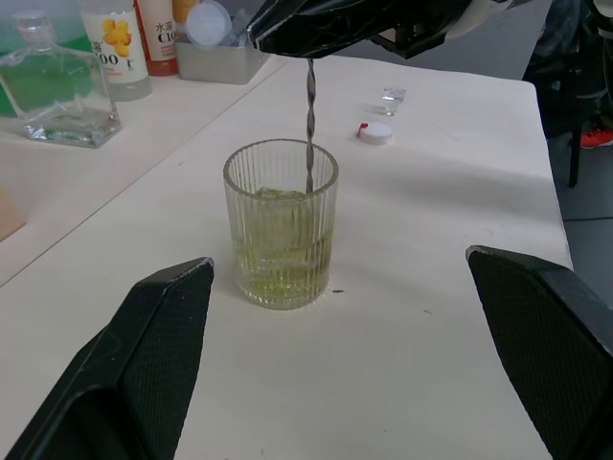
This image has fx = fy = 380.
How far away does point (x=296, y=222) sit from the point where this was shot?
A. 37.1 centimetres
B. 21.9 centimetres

B

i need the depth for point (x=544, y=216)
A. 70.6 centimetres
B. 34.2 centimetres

B

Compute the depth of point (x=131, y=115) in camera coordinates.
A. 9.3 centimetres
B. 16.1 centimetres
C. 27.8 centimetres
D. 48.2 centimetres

D

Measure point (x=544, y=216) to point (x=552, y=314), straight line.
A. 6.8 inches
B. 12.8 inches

B

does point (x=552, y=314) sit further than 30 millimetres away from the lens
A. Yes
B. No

A

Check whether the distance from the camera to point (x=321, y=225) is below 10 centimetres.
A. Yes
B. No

B

